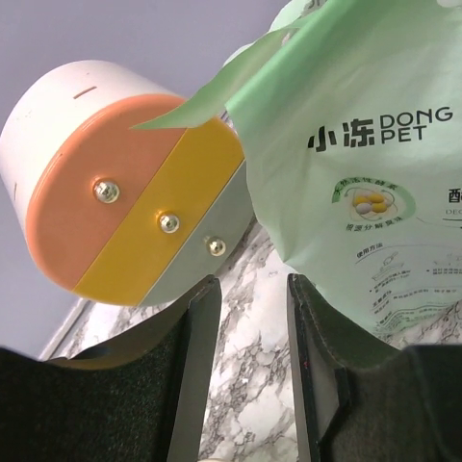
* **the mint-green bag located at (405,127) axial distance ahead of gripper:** 0.06 metres
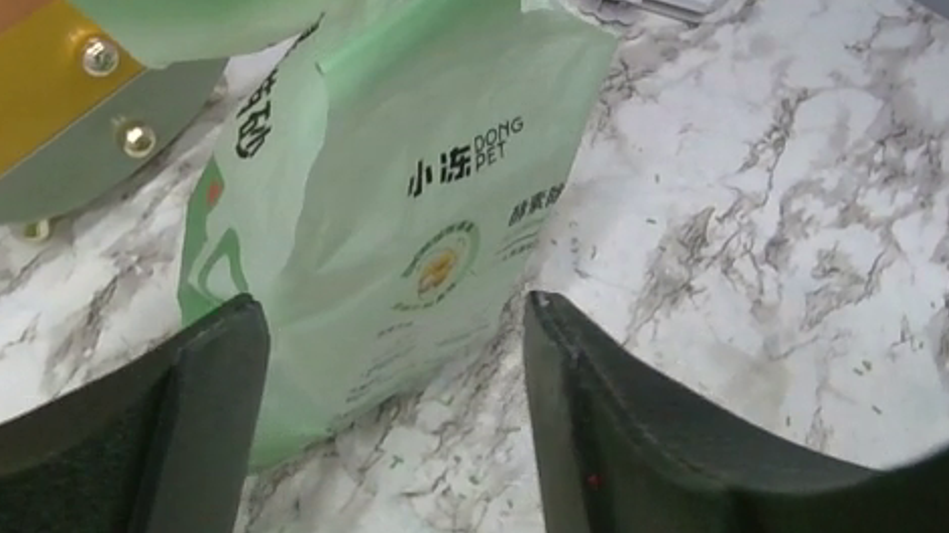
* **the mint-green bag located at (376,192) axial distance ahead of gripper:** 0.10 metres
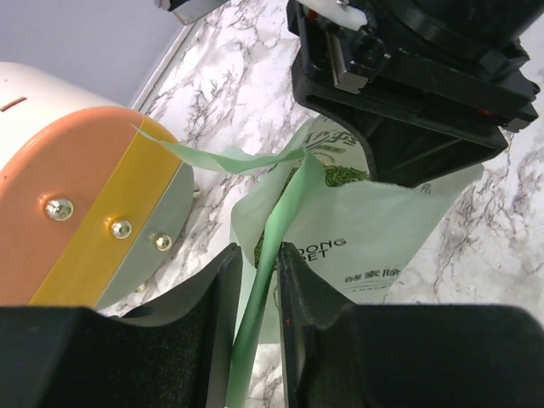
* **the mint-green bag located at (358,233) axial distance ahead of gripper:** 0.03 metres
